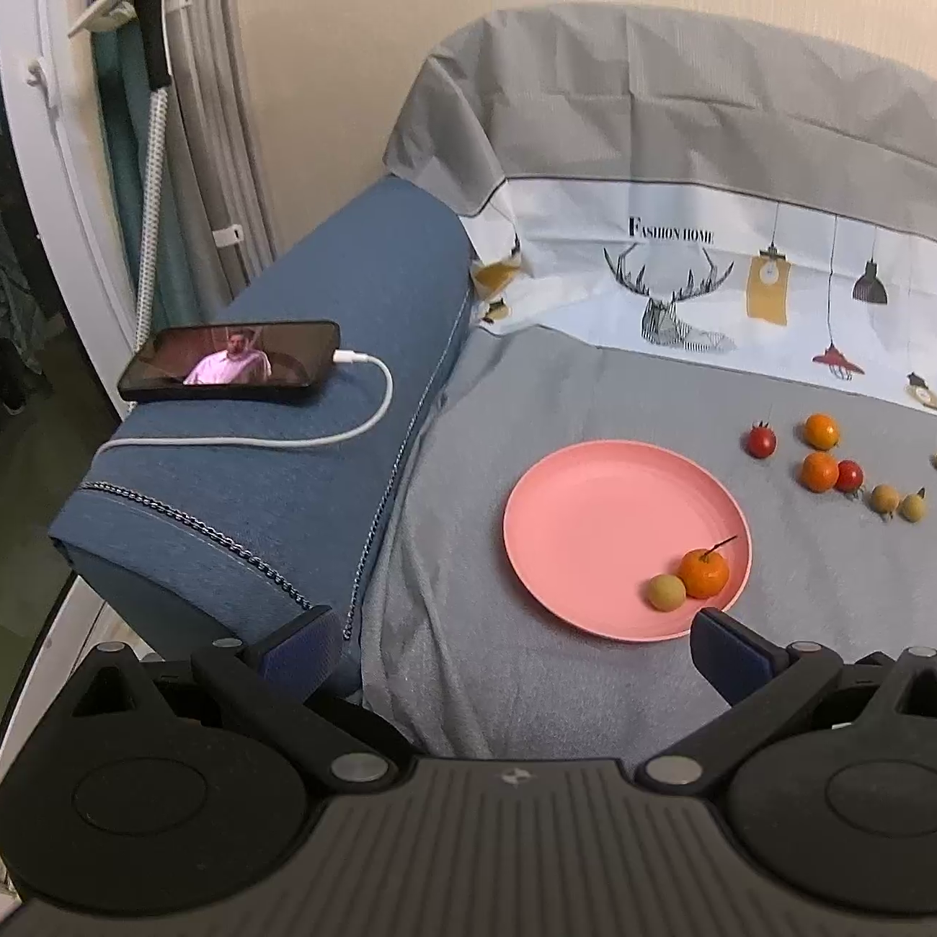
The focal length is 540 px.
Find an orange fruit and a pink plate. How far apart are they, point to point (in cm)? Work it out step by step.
Orange fruit: at (704, 571), depth ≈ 37.9 cm
Pink plate: at (604, 515), depth ≈ 44.5 cm
Offset across the image ≈ 7.7 cm
Depth offset = 44.5 - 37.9 = 6.6 cm
Straight-line distance = sqrt(offset across the image^2 + depth offset^2) = sqrt(7.7^2 + 6.6^2) = 10.1 cm
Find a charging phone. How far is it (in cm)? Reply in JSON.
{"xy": [228, 359], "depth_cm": 32.2}
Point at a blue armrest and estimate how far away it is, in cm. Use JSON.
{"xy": [203, 545], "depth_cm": 24.5}
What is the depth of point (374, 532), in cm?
39.4
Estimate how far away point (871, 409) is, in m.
0.56
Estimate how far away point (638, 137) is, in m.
0.60
